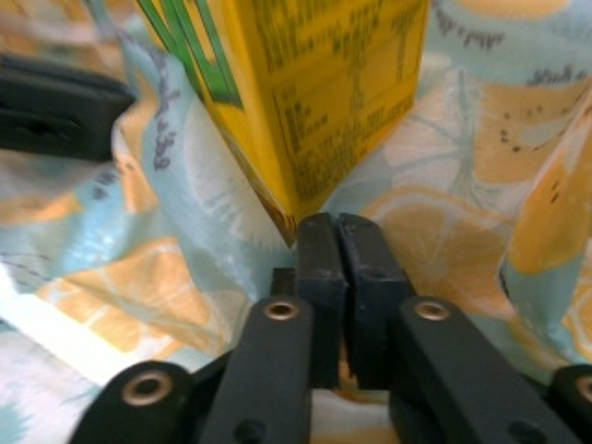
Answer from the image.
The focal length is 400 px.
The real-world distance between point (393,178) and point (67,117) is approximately 4.0 in.
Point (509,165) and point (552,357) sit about 2.5 in from each other.
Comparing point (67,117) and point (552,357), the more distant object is point (67,117).
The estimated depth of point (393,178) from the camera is 4.8 in.
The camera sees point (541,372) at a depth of 3.2 in.
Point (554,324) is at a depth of 3.4 in.
